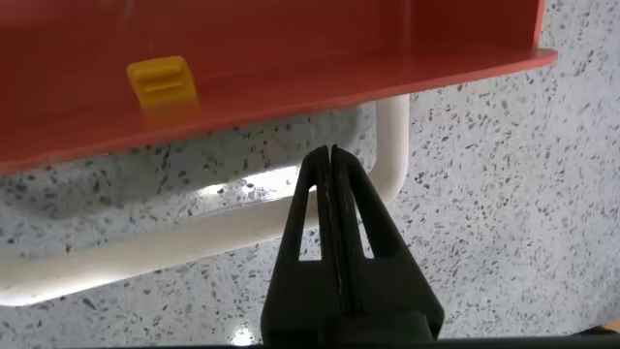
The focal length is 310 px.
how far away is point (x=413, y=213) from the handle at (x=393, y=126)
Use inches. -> It comes to 2.4 in.
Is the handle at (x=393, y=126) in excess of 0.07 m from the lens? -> Yep
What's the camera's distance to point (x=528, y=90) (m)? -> Maybe 0.160 m.
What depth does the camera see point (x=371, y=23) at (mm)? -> The camera is 128 mm from point (x=371, y=23).
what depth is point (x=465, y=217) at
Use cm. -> It's roughly 18.3 cm from the lens.
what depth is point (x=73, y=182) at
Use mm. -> Somewhere near 125 mm.
